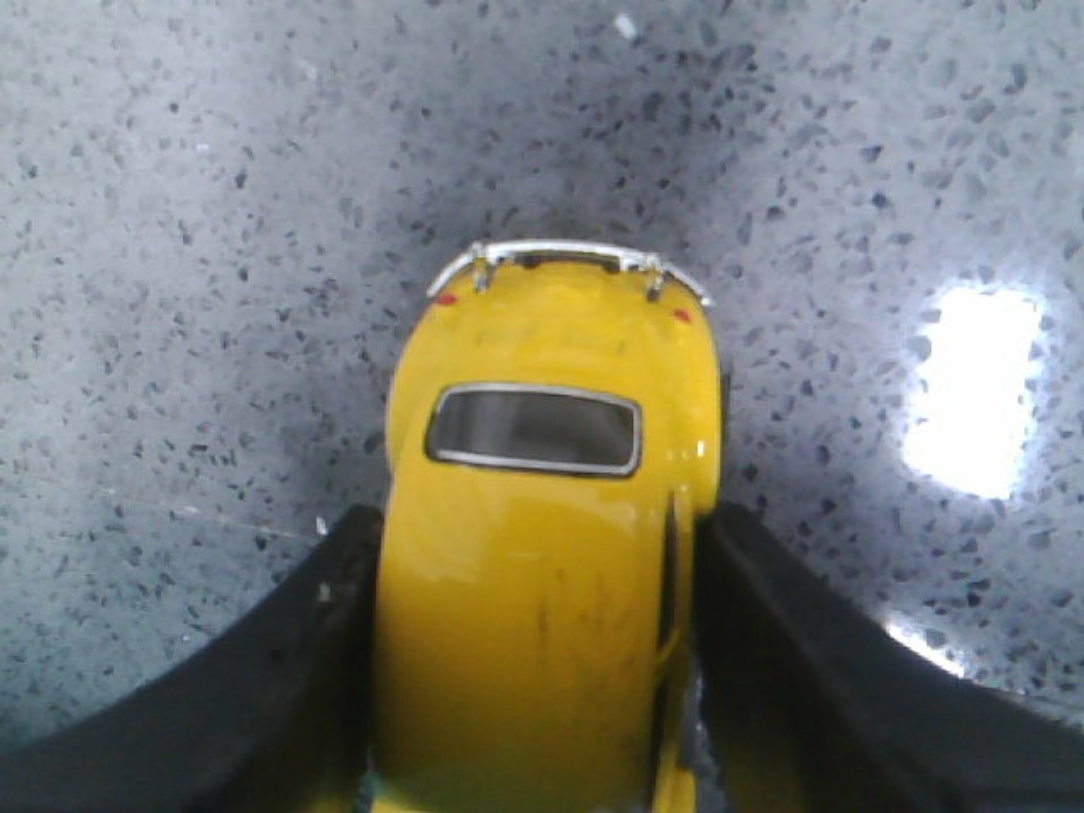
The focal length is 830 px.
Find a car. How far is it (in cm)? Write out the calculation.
Position in the image: (554, 432)
Edge pixels: (387, 521), (693, 539)
Size in pixels = sqrt((693 - 387)^2 + (539 - 521)^2) = 307 px
True size: about 3.6 cm
Distance = focal length * true size / size in pixels = 830 * 3.6 / 307 = 9.7 cm
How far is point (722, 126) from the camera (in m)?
0.12
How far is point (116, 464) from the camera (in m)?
0.15
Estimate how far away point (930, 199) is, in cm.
11.3
